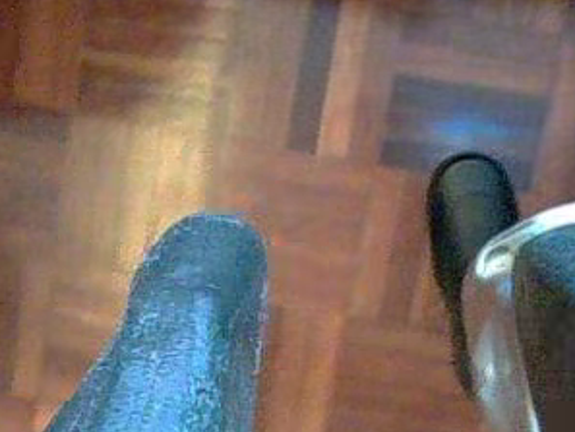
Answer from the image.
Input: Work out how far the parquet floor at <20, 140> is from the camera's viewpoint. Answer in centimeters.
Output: 69.0
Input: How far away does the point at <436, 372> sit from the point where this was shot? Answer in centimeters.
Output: 67.9
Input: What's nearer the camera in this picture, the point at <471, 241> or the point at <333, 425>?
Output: point at <471, 241>
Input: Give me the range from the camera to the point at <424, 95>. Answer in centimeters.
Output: 64.5
